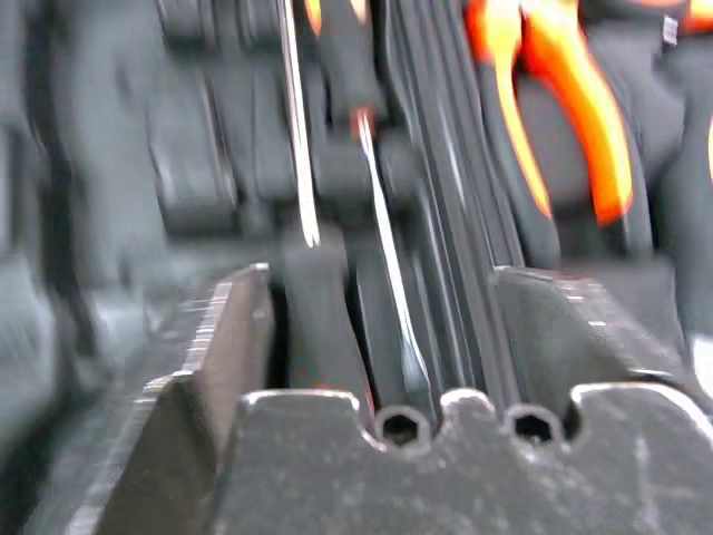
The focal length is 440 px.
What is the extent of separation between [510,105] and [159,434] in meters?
0.141

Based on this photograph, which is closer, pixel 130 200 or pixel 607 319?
pixel 607 319

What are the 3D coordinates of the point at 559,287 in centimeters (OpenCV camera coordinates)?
(3.7, 0.4, 7.9)

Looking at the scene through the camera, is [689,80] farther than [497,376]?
Yes

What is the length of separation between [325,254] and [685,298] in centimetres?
11.3

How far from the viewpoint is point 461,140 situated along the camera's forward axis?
0.467ft

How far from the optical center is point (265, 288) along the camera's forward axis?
0.119 metres

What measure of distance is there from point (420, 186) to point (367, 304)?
41 millimetres

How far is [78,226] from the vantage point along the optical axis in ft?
0.458

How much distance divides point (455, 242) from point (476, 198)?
0.017 m

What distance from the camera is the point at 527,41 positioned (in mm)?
160

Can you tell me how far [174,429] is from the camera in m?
0.065

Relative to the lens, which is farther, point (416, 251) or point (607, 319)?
point (416, 251)

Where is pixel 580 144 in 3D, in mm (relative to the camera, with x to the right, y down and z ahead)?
(80, -43, 155)

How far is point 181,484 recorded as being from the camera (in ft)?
0.216

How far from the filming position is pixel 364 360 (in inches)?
5.15

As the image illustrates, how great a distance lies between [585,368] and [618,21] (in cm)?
15.8

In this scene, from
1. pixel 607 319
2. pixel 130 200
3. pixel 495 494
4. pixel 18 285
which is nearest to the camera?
pixel 495 494

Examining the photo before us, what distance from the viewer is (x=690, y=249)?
143mm

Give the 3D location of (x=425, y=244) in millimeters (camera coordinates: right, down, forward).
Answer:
(22, -7, 138)

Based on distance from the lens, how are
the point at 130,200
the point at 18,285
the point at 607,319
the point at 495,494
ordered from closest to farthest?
the point at 495,494 → the point at 607,319 → the point at 18,285 → the point at 130,200

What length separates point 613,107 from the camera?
15.3cm

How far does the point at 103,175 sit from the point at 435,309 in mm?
119
